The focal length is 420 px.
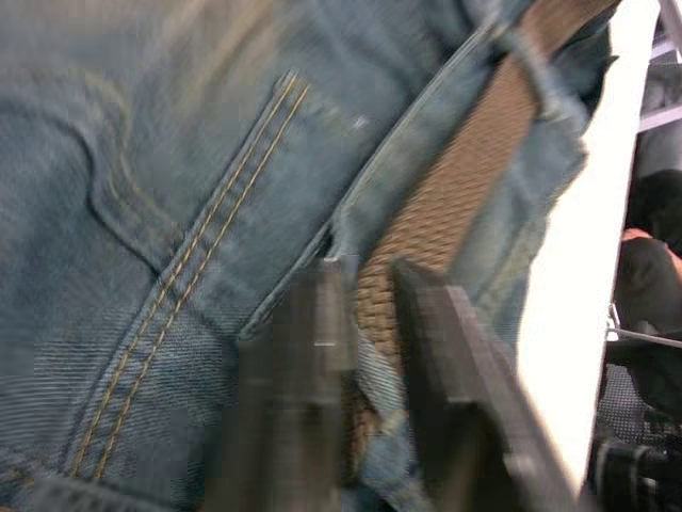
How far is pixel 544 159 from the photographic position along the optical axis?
24.1 cm

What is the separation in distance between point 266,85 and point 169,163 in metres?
0.050

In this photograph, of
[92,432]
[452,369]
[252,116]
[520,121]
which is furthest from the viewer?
[520,121]

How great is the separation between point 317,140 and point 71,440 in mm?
122

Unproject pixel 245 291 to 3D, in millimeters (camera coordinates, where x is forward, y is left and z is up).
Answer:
(130, 30, -12)

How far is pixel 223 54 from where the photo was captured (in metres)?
0.167

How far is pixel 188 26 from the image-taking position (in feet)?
0.534

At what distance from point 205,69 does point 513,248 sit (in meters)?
0.163

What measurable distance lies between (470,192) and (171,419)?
14.1cm

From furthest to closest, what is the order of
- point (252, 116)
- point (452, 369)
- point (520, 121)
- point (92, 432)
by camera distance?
point (520, 121) > point (252, 116) > point (92, 432) > point (452, 369)

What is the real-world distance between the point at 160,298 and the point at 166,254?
0.013 m

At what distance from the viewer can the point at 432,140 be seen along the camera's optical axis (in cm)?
19.5

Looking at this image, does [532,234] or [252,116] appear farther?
[532,234]

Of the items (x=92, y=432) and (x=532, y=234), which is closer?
(x=92, y=432)

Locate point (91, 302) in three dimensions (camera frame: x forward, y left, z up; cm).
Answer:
(11.2, 6.7, -1.3)

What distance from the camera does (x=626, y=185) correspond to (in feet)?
1.224

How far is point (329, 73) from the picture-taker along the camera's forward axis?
0.184 m

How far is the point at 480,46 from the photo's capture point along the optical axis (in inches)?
8.94

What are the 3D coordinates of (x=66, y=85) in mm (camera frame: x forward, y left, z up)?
(126, 83, 51)

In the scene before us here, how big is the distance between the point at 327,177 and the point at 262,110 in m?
0.034

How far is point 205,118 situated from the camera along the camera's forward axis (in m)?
0.148

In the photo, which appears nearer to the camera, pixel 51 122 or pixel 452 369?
pixel 452 369

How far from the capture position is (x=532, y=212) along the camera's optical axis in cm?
22.0
